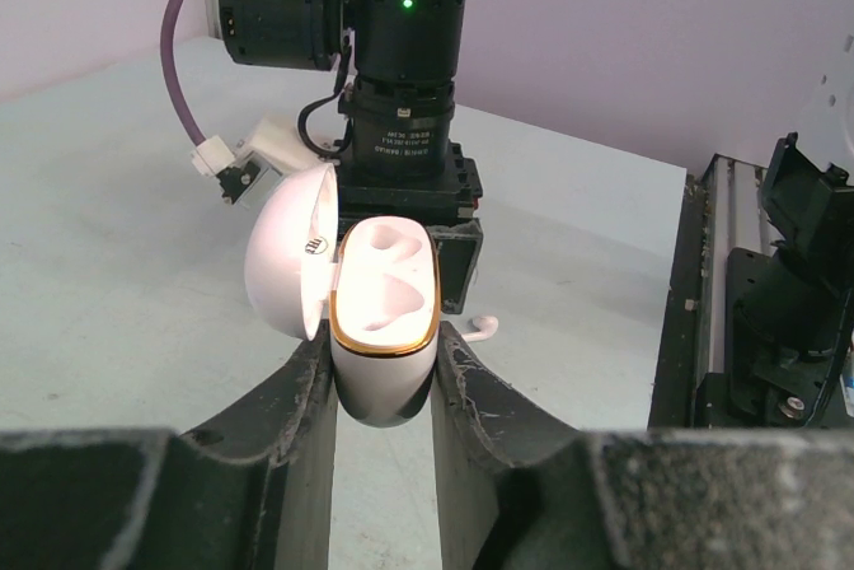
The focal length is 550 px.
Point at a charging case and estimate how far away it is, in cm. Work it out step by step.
Pixel: (370, 278)
Edge pixels: (271, 195), (431, 369)
Apparent size = sqrt((431 - 271)^2 + (369 - 195)^2) = 236 px
Real size: about 4.8 cm
Depth = focal length * real size / apparent size = 550 * 4.8 / 236 = 11.2 cm
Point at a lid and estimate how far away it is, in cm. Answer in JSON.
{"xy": [292, 239], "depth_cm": 10.4}
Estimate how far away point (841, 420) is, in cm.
34.7
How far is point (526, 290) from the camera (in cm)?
43.1
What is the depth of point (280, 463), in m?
0.060
